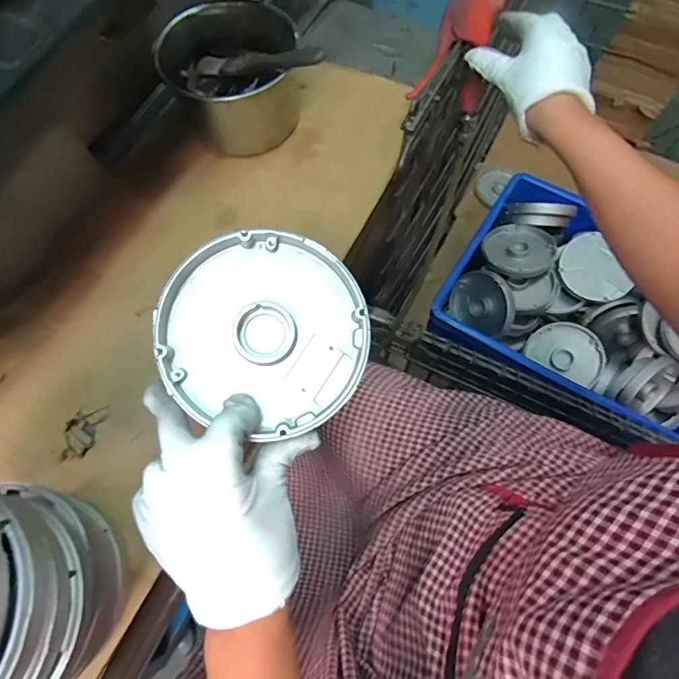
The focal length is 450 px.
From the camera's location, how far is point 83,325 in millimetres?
440

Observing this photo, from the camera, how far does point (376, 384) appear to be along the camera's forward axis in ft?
1.75

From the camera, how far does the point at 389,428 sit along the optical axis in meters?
0.50

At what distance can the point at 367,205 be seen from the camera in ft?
1.57

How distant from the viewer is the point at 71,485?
15.06 inches

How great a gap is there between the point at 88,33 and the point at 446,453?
0.49 metres

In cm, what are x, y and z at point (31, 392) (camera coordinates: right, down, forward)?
(-28.8, 5.0, 41.8)

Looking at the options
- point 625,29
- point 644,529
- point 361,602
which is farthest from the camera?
point 625,29

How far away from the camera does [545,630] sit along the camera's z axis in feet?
0.61

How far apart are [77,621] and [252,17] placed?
0.56 meters

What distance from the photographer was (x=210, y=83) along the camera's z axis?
49.9 centimetres

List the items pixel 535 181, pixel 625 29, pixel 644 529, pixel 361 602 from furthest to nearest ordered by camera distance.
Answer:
pixel 625 29 → pixel 535 181 → pixel 361 602 → pixel 644 529

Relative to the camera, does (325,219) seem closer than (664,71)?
Yes

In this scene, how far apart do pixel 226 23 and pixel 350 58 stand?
7.10 inches

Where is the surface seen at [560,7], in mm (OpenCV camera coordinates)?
(556, -837, 1123)

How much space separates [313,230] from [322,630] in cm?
43.3

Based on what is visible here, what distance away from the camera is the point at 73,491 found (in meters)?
0.38

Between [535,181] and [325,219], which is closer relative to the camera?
[325,219]

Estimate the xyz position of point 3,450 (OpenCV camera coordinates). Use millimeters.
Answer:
(-300, 100, 398)

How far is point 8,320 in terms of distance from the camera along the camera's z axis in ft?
1.44

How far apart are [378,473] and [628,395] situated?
0.60 metres

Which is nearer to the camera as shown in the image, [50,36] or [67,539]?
[67,539]

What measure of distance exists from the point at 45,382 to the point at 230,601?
28.7 centimetres
